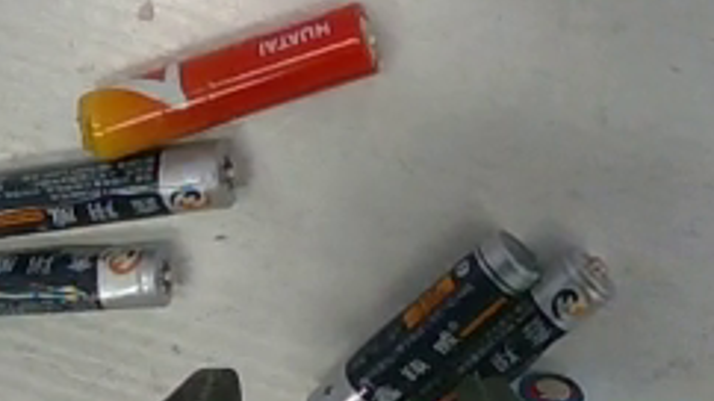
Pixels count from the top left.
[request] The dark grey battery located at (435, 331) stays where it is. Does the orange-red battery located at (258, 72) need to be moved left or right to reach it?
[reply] Right
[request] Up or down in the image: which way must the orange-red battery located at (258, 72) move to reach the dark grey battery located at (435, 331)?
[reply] Down
